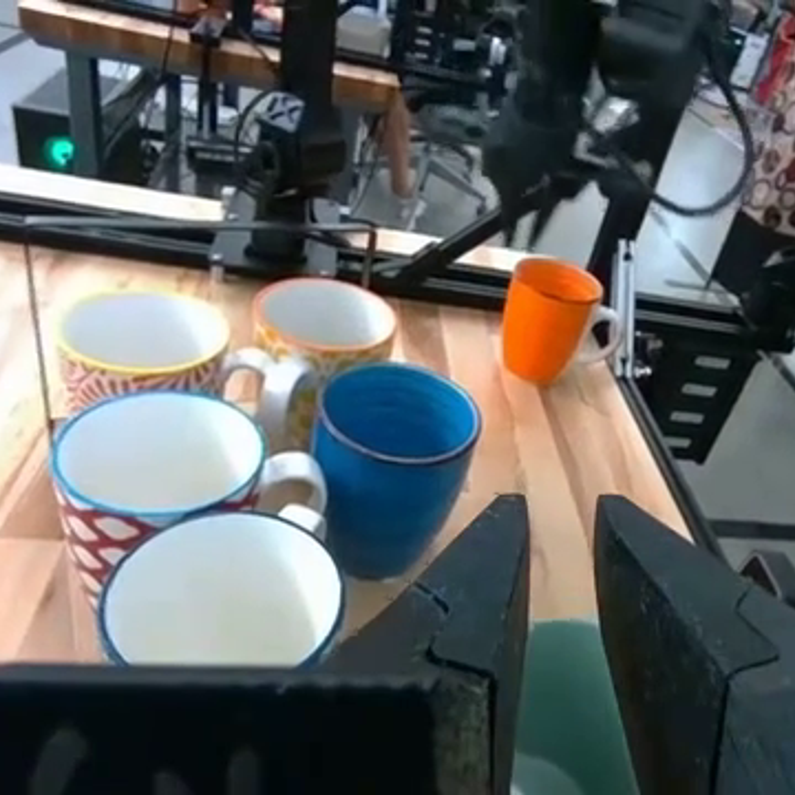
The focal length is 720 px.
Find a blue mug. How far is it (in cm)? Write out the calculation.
Location: (398, 418)
Edge pixels: (351, 572), (414, 368)
Size in pixels = sqrt((414 - 351)^2 + (572 - 368)^2) = 214 px
Real size: about 12.1 cm
Depth = focal length * real size / size in pixels = 720 * 12.1 / 214 = 40.7 cm
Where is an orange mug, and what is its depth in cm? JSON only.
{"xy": [555, 310], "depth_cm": 65.4}
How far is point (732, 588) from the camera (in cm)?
7.4
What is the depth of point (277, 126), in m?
0.660
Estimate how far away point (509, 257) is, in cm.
94.0
